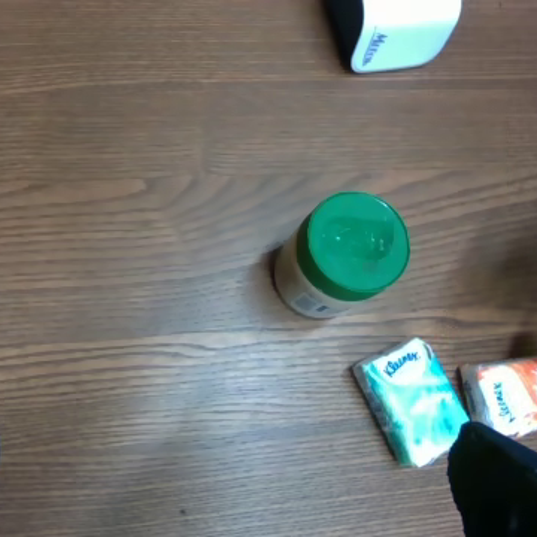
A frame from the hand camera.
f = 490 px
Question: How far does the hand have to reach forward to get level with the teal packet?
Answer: 18.3 cm

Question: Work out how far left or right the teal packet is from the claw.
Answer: right: 13.1 cm

